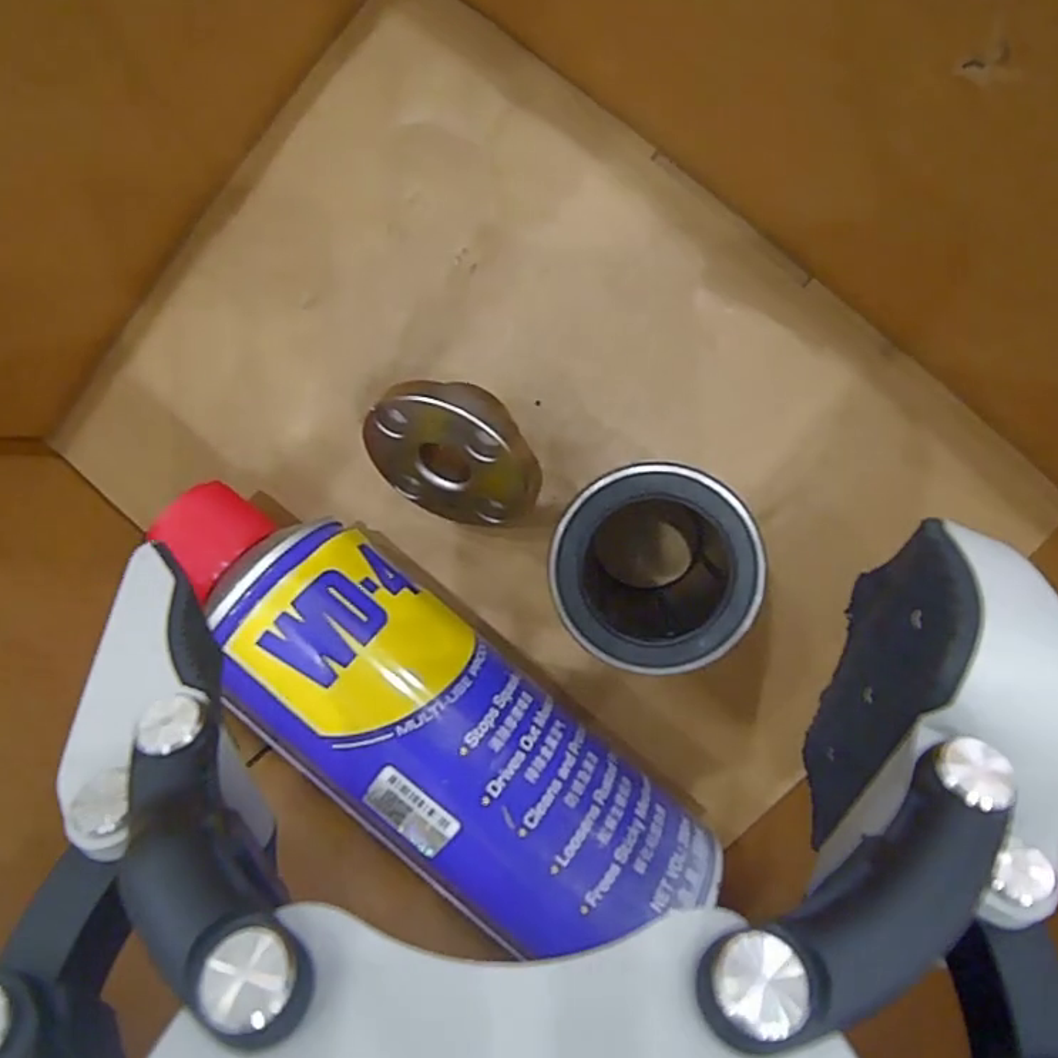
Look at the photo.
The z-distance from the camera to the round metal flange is 20.5 centimetres.
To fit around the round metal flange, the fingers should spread 5.7 centimetres.
